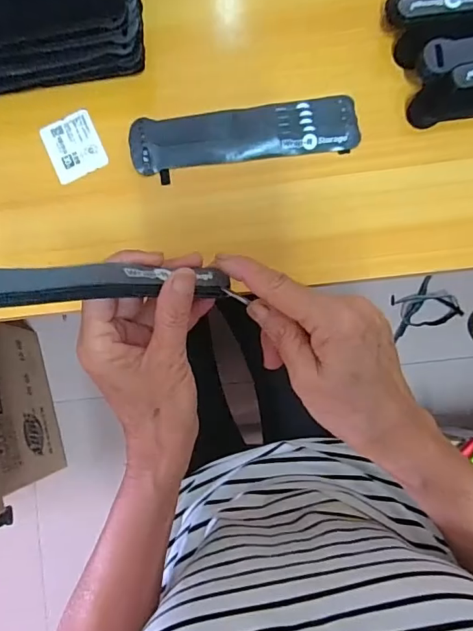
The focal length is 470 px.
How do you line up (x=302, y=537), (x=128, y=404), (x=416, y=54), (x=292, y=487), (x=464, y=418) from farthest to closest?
(x=464, y=418) > (x=416, y=54) > (x=292, y=487) > (x=302, y=537) > (x=128, y=404)

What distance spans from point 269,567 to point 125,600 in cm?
9.4

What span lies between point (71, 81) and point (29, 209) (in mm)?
127

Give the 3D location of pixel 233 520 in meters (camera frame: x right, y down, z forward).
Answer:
(-0.003, 0.159, 0.354)

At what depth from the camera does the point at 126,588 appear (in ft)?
0.912

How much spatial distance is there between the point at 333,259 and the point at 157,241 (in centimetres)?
16.0

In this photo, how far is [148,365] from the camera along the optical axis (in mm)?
252

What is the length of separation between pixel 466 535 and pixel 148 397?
0.202 metres

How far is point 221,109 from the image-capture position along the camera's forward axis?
441mm

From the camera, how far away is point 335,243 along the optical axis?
0.426 metres

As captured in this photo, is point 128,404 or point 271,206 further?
point 271,206

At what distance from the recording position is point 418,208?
42.6 cm

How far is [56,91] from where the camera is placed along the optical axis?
0.446 meters

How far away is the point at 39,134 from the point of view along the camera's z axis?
0.441m

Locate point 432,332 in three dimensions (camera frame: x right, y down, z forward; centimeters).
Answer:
(36.3, 3.4, 91.5)

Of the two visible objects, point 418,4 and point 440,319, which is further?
point 440,319

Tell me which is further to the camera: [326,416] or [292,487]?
[292,487]

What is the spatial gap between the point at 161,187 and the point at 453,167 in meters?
0.252

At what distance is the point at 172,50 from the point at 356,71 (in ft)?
0.543

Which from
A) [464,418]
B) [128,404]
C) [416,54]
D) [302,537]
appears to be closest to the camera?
[128,404]

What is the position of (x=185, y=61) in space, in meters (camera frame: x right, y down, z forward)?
(-0.048, -0.227, 0.442)

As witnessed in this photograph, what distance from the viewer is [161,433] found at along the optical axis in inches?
9.91

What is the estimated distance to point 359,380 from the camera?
0.807ft
